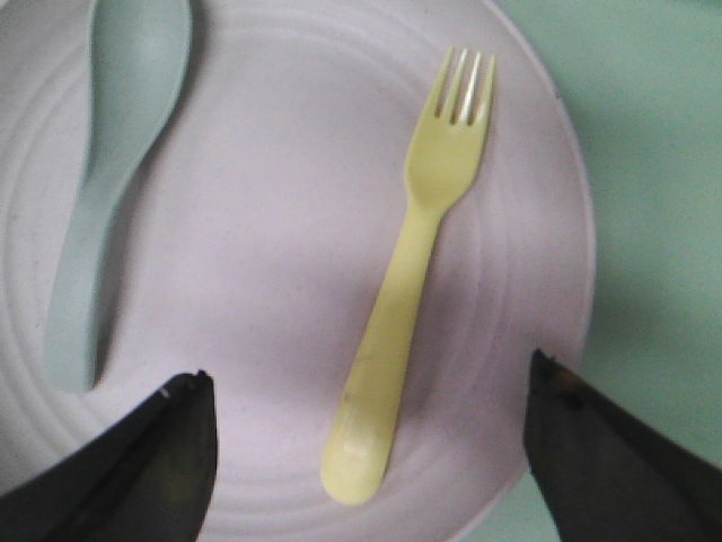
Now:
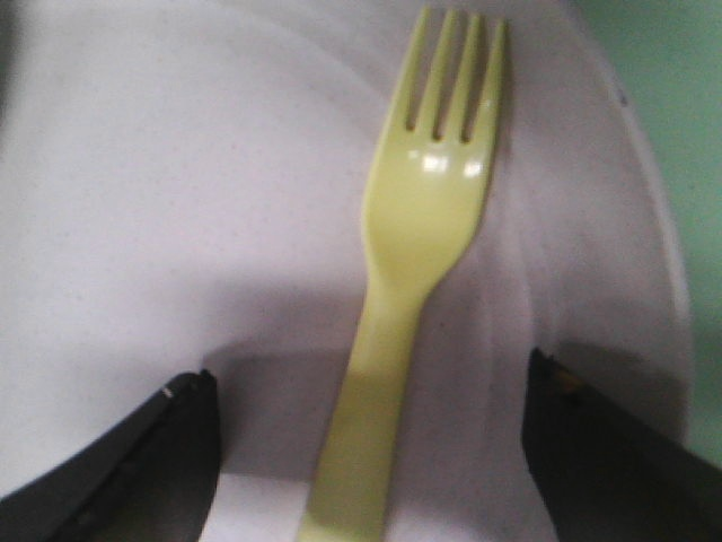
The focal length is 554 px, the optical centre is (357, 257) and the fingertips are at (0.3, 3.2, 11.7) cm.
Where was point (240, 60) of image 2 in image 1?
[338, 72]
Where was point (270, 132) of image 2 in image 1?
[351, 115]
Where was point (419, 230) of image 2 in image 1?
[440, 174]
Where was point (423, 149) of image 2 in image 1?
[444, 129]
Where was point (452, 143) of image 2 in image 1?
[462, 126]
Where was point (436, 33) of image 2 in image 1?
[456, 62]
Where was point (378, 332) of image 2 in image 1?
[412, 236]
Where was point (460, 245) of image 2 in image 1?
[465, 184]
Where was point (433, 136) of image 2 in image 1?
[451, 121]
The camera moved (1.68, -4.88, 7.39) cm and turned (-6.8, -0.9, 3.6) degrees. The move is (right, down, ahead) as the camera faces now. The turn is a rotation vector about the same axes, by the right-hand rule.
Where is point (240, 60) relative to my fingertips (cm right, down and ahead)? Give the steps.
Match in image 1: (338, 72)
Lens distortion: small
With the camera's turn undone = (338, 72) rotated by (6.8, 0.9, -3.6) degrees = (332, -3)
Shift in x = 332 - 240 = 92 px
Pixels from centre = 332 - 357 = -25 px
Depth = (focal length * move right - pixels from centre * move ahead) / shift = (554 * 1.68 - (-25) * 7.39) / 92 = (930.72 - (-184.75)) / 92 = 1115.47 / 92 = 12.1 cm
Right of the camera = (x - centre x) * depth / focal length = (240 - 357) * 12.1 / 554 = -2.6 cm
Down from the camera = (y - centre y) * depth / focal length = (60 - 257) * 12.1 / 554 = -4.3 cm
Offset = (right, down, depth) - fingertips = (-2.6, -4.3, 12.1) - (0.3, 3.2, 11.7) = (-2.9, -7.5, 0.4) cm
Is that point where the fingertips would close? no
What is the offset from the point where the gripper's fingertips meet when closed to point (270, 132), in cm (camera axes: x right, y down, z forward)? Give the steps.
Match in image 1: (351, 115)
Lens distortion: small
With the camera's turn undone = (351, 115) rotated by (6.8, 0.9, -3.6) degrees = (348, 43)
Shift in y = 43 - 132 = -89 px
Pixels from centre = 43 - 257 = -214 px
Depth = (focal length * move down - pixels from centre * move ahead) / shift = (554 * (-4.88) - (-214) * 7.39) / (-89) = (-2703.52 - (-1581.46)) / (-89) = -1122.06 / (-89) = 12.6 cm
Right of the camera = (x - centre x) * depth / focal length = (270 - 357) * 12.6 / 554 = -2.0 cm
Down from the camera = (y - centre y) * depth / focal length = (132 - 257) * 12.6 / 554 = -2.8 cm
Offset = (right, down, depth) - fingertips = (-2.0, -2.8, 12.6) - (0.3, 3.2, 11.7) = (-2.3, -6.0, 0.9) cm
Is that point where the fingertips would close? no
